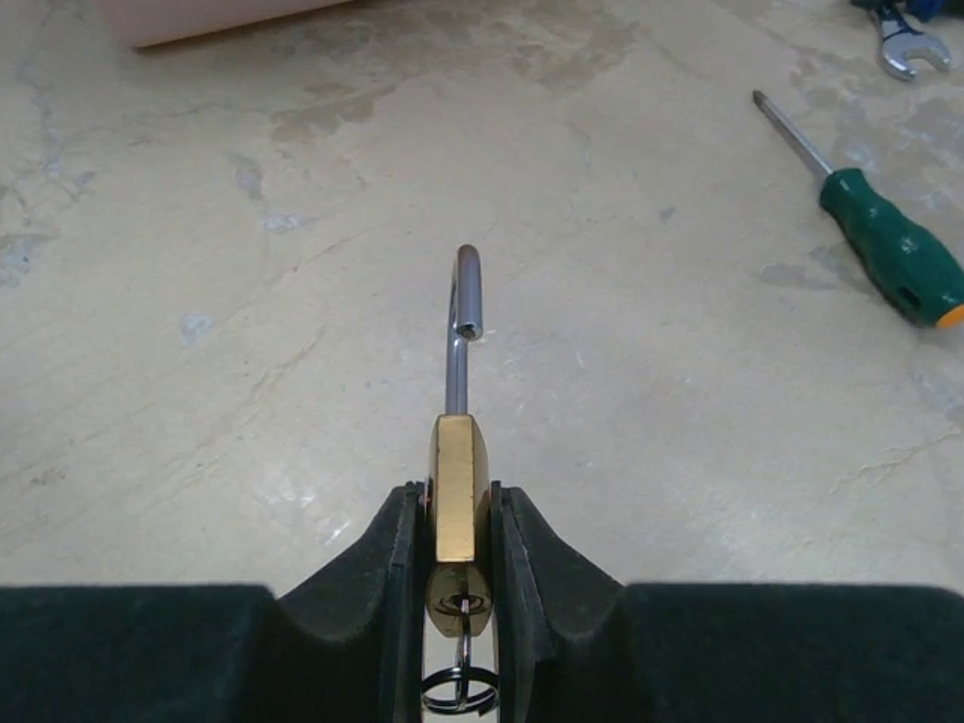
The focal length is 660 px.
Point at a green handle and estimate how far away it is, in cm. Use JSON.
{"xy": [913, 270], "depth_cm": 27.3}
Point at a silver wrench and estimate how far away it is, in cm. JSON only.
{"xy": [904, 44], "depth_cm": 36.0}
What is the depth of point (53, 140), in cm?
36.4
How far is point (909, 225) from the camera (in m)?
0.283
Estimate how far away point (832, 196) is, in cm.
30.8
